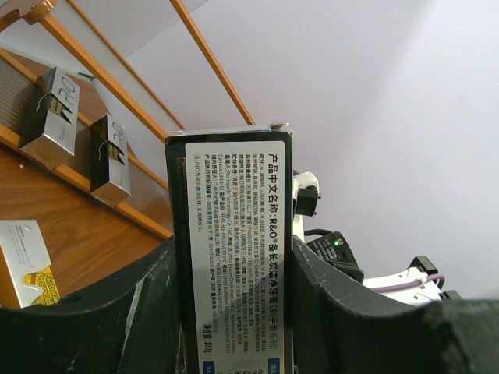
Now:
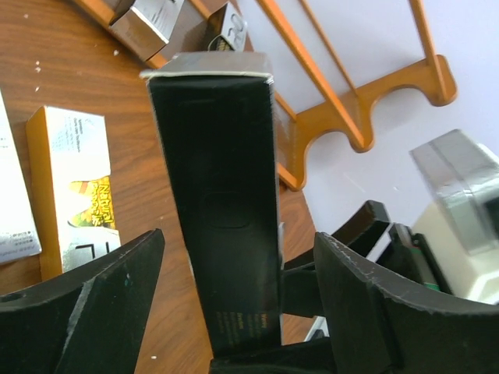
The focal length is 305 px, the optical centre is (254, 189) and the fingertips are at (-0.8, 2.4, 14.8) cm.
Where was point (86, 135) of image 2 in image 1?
[27, 237]
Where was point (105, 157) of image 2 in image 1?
[44, 250]
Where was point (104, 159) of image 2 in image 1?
[44, 252]
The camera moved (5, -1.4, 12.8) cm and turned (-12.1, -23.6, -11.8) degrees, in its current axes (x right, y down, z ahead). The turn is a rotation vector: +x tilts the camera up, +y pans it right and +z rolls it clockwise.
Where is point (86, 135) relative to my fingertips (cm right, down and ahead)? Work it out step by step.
Same point in image 1: (27, 237)
Lens distortion: small
Without the rotation = (27, 237) rotated by (12.1, 23.6, 11.8) degrees = (185, 142)
Disparity in x = 185 - 86 = 99 px
Pixels from centre = 185 - 254 = -69 px
Depth = (focal length * move right - pixels from centre * move ahead) / disparity = (305 * 5 - (-69) * 12.8) / 99 = (1525 - (-883.2)) / 99 = 2408.2 / 99 = 24.3 cm
Right of the camera: about -13.6 cm
Down from the camera: about -4.4 cm
From the fingertips = (right, down, depth) - fingertips = (-13.6, -4.4, 24.3) - (-0.8, 2.4, 14.8) = (-12.8, -6.8, 9.5) cm
Between the fingers? no
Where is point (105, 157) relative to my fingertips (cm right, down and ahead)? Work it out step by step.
Same point in image 1: (44, 250)
Lens distortion: small
Without the rotation = (44, 250) rotated by (12.1, 23.6, 11.8) degrees = (195, 155)
Disparity in x = 195 - 105 = 90 px
Pixels from centre = 195 - 254 = -59 px
Depth = (focal length * move right - pixels from centre * move ahead) / disparity = (305 * 5 - (-59) * 12.8) / 90 = (1525 - (-755.2)) / 90 = 2280.2 / 90 = 25.3 cm
Right of the camera = (x - centre x) * depth / focal length = (105 - 254) * 25.3 / 305 = -12.4 cm
Down from the camera = (y - centre y) * depth / focal length = (157 - 189) * 25.3 / 305 = -2.7 cm
From the fingertips = (right, down, depth) - fingertips = (-12.4, -2.7, 25.3) - (-0.8, 2.4, 14.8) = (-11.6, -5.1, 10.5) cm
Between the fingers? no
